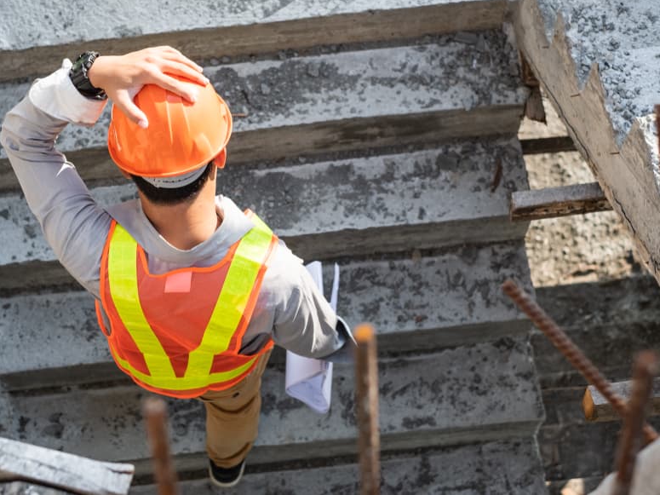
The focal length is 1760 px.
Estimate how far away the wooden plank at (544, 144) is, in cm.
928.1
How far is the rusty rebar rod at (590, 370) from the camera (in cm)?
319.5
